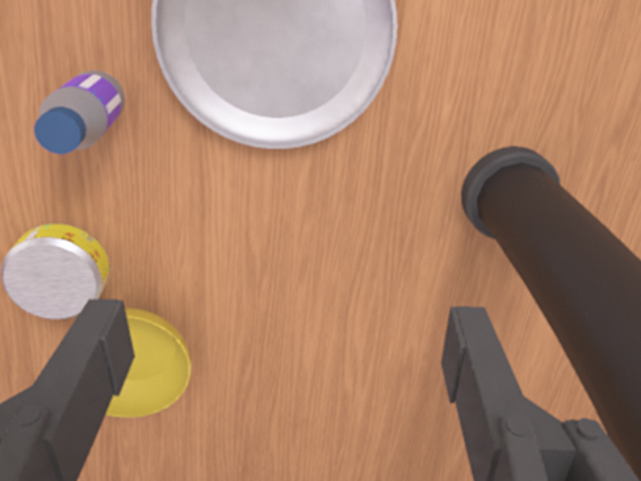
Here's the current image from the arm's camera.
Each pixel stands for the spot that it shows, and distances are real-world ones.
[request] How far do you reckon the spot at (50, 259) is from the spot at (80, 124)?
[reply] 16.2 cm.
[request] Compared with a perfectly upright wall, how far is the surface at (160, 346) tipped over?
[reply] 90 deg.
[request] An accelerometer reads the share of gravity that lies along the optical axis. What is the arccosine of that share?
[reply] 29 deg.
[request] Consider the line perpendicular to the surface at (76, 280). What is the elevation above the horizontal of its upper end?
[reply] 90 deg.
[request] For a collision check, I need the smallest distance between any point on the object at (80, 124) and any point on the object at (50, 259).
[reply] 10.0 cm.
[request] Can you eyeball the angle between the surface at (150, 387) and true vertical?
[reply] 44 deg.
